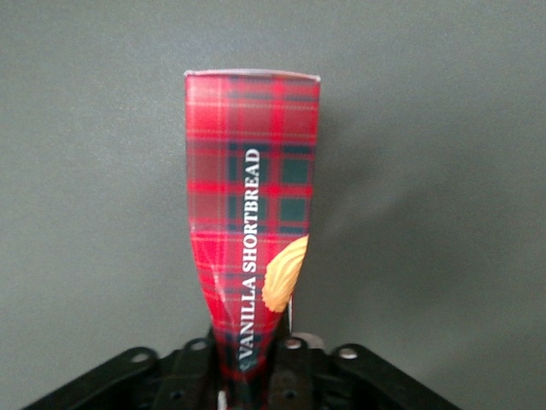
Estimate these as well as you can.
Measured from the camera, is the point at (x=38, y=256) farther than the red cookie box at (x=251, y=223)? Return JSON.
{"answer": true}
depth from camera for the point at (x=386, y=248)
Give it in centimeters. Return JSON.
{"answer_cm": 21.3}
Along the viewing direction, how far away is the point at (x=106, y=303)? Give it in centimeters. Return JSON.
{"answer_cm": 22.4}
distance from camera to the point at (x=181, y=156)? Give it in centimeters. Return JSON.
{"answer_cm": 20.2}
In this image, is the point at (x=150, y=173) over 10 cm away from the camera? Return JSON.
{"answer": true}
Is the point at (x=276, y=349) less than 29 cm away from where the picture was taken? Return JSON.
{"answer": true}
